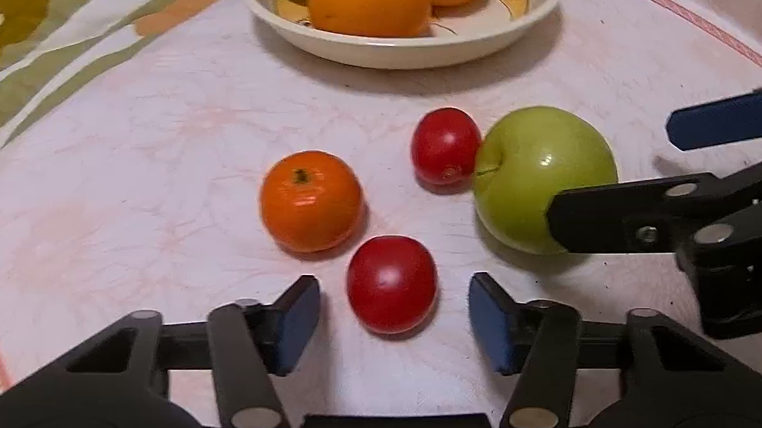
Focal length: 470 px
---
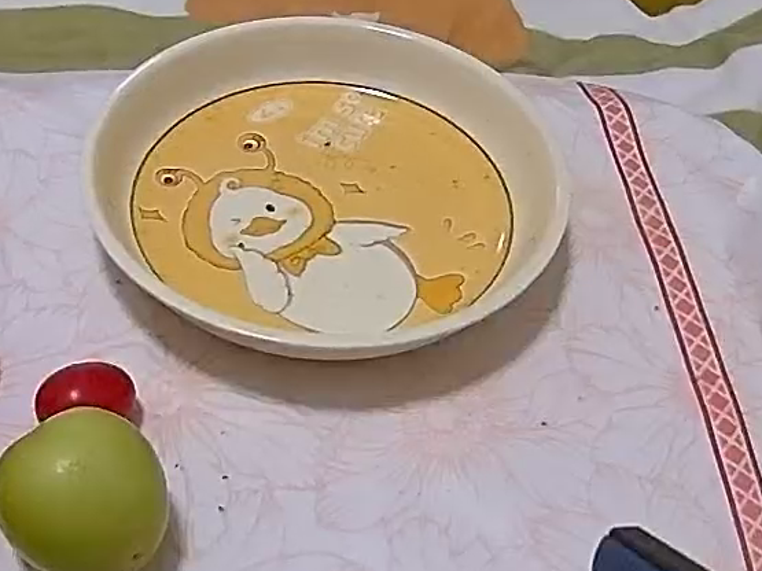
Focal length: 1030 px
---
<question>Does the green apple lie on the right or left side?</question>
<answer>Left</answer>
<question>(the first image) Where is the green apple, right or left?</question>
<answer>Right</answer>
